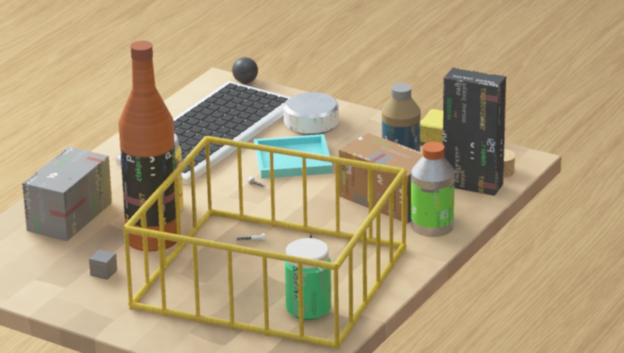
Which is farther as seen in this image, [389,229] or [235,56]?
[235,56]

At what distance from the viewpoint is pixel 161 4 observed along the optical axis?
5740mm

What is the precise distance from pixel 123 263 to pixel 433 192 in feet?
1.453

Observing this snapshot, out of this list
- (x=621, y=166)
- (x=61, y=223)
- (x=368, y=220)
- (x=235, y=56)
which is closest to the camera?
(x=368, y=220)

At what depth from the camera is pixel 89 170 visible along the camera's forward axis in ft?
10.312

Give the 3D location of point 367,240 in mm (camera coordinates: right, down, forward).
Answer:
(78, 89, 3101)

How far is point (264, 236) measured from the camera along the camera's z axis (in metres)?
3.113

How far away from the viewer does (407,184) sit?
3.123m

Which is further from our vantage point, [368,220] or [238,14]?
[238,14]

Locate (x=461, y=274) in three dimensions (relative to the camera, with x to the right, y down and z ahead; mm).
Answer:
(305, 201, 4530)

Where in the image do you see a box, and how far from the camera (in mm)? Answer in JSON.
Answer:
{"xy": [474, 129], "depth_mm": 3181}

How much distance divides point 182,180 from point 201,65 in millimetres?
2173

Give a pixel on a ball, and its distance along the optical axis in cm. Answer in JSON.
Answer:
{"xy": [245, 70], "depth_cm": 353.2}

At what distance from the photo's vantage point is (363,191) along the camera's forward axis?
3.188m

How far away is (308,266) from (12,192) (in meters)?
2.086

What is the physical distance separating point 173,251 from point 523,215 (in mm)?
1785

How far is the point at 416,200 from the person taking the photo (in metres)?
3.105

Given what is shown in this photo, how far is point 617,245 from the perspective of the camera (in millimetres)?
4621

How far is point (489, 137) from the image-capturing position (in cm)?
317.8
